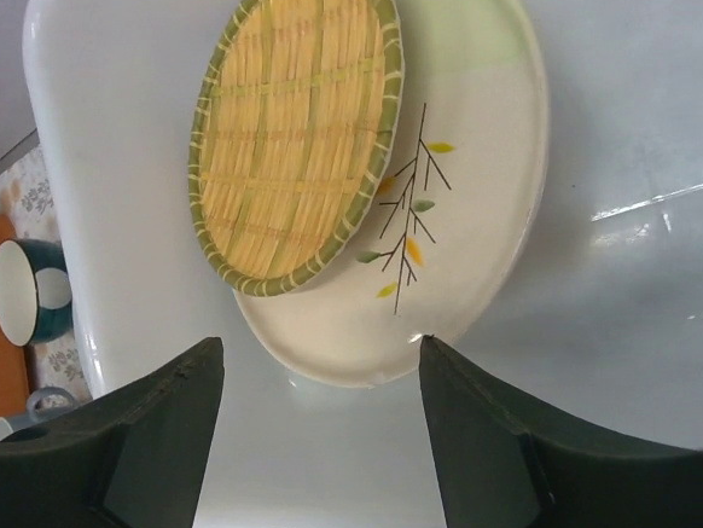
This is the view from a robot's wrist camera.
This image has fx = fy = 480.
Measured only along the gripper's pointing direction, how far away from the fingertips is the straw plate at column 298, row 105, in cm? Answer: 15.2 cm
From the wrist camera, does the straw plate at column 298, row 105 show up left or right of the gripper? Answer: left
